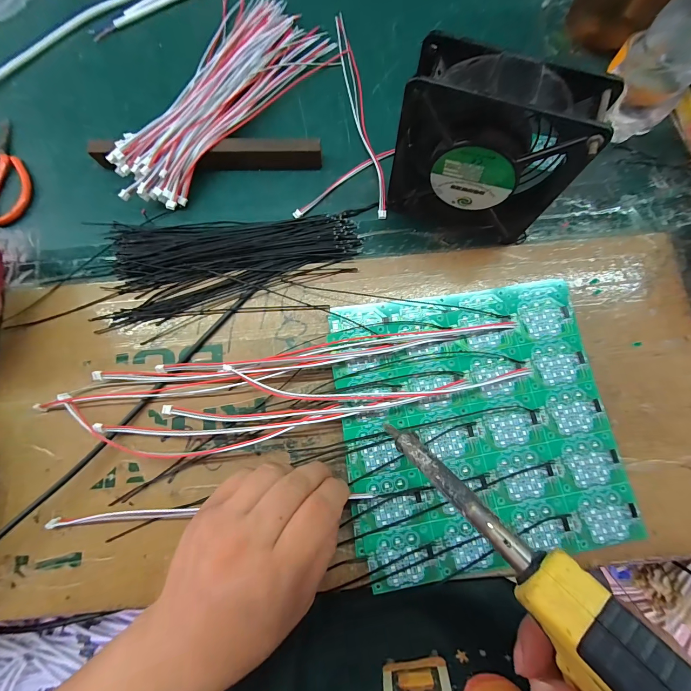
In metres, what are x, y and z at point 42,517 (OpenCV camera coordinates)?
(-0.237, 0.135, 0.247)

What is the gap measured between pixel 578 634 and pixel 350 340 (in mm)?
197

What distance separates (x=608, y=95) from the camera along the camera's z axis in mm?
182

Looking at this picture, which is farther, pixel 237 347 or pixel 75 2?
pixel 75 2

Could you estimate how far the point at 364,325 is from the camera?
0.26m

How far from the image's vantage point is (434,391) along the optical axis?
248 millimetres

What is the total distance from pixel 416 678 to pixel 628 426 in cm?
24.1

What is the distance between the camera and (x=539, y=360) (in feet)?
0.82

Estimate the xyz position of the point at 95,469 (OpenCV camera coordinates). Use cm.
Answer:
(-20.1, 10.0, 25.4)

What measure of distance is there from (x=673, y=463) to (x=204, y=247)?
0.42m

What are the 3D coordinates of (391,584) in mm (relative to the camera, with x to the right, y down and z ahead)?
(32, 168, 221)

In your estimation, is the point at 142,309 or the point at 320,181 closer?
the point at 142,309

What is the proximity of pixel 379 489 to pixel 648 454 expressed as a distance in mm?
216

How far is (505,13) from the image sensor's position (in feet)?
1.12

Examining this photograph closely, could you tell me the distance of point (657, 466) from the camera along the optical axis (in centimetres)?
24.8

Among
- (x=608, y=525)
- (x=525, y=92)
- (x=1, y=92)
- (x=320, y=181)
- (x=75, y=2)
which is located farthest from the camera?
(x=75, y=2)

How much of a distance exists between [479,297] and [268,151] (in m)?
0.23

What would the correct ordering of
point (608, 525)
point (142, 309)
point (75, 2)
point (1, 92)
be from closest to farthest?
point (608, 525) → point (142, 309) → point (1, 92) → point (75, 2)

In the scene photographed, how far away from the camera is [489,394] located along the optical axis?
247mm

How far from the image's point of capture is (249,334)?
0.895 ft

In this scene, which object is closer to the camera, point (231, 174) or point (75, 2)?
point (231, 174)

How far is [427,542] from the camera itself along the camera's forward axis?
22.7 centimetres

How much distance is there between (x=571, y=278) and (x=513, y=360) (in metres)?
0.10
